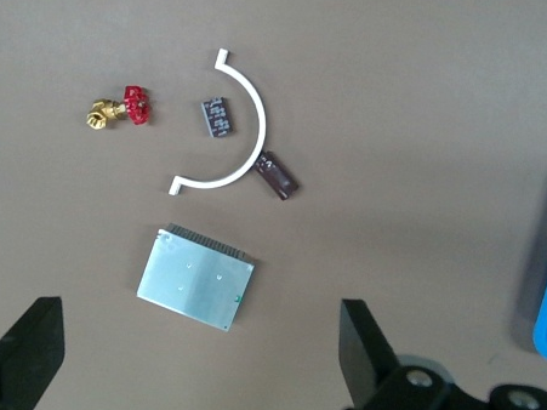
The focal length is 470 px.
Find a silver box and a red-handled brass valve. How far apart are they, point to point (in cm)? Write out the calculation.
Silver box: pixel (195, 275), depth ≈ 60.5 cm
Red-handled brass valve: pixel (136, 108), depth ≈ 58.3 cm
Offset across the image ≈ 22.5 cm
Depth offset = 60.5 − 58.3 = 2.2 cm
Distance = √(offset across the image² + depth offset²) = √(22.5² + 2.2²) = 22.6 cm
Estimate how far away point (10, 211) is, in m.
0.660
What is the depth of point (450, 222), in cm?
60.8
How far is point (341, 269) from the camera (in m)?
0.628
